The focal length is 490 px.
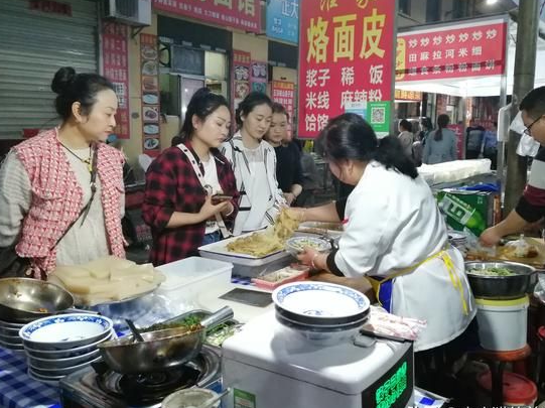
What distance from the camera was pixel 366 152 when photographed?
237 centimetres

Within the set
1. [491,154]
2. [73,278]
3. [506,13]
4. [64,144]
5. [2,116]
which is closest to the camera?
[73,278]

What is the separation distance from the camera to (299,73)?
172 inches

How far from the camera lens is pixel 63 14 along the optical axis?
288 inches

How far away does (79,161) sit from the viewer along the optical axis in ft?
8.77

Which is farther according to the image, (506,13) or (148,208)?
(506,13)

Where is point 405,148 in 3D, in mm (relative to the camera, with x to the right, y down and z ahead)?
(650, -271, 2358)

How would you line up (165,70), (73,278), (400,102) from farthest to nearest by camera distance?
(400,102) → (165,70) → (73,278)

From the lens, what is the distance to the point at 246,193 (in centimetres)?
382

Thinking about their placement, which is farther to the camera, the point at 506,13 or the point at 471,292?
the point at 506,13

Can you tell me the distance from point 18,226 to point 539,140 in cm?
335

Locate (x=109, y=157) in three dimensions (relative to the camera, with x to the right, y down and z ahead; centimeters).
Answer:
(-94, -27, 281)

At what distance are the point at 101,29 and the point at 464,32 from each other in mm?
5494

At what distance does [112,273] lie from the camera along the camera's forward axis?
220cm

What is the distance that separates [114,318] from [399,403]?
127 cm

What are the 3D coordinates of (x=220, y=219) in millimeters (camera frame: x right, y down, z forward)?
(-357, 103, 3326)

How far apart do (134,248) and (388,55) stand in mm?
5192

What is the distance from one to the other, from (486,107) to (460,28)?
20.4 m

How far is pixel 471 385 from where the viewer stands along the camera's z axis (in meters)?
2.90

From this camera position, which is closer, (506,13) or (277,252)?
(277,252)

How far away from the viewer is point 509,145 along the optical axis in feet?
18.0

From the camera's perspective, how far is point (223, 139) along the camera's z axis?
3.33 metres

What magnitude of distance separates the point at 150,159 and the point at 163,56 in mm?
1998
